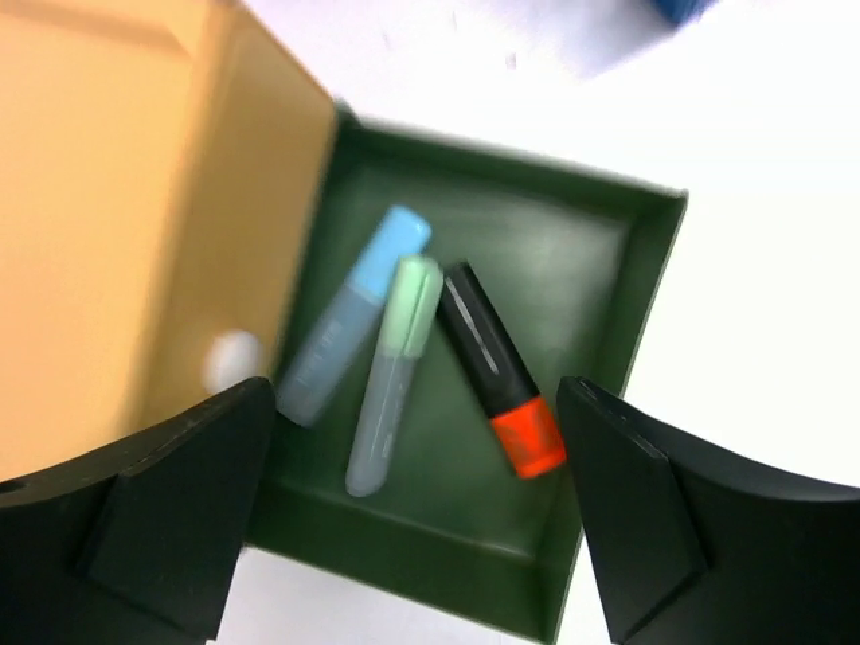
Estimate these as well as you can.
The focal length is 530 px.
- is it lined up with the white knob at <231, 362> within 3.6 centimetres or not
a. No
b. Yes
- a. No
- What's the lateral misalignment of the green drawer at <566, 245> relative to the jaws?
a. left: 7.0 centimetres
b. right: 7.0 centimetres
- b. right: 7.0 centimetres
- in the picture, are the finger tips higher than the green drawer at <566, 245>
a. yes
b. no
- b. no
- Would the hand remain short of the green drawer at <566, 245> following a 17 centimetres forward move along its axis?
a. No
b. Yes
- a. No
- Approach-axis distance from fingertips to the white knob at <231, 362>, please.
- 1.0 centimetres
